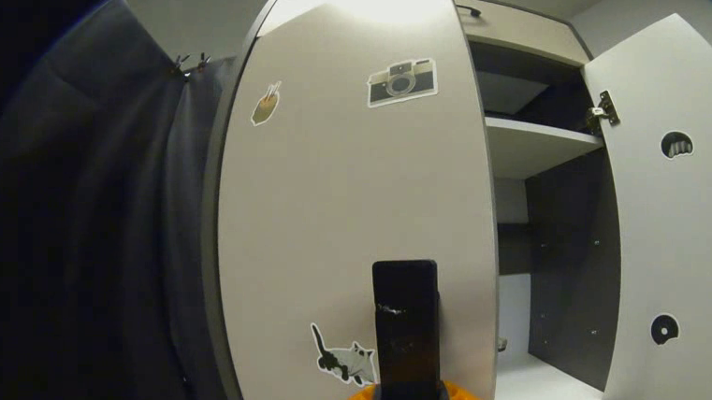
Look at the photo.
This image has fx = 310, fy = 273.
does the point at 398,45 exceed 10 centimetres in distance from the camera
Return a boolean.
true
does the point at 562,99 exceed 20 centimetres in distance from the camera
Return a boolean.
true
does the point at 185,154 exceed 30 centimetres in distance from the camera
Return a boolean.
true
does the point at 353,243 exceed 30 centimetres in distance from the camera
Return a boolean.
false
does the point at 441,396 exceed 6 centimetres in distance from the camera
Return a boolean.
true
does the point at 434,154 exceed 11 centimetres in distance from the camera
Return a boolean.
true
